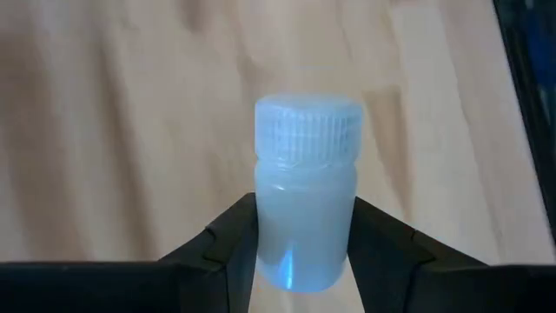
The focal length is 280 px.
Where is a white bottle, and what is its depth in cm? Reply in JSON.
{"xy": [307, 124], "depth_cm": 7.7}
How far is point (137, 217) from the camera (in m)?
0.209
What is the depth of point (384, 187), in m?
0.230
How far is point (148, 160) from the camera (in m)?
0.211
